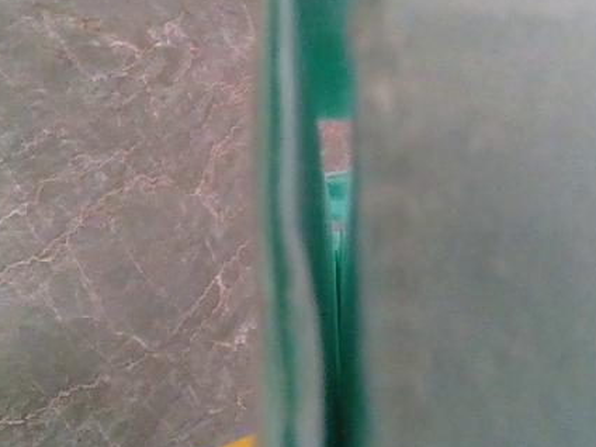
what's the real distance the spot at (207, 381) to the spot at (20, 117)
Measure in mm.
136

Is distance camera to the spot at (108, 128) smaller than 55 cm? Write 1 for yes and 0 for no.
1

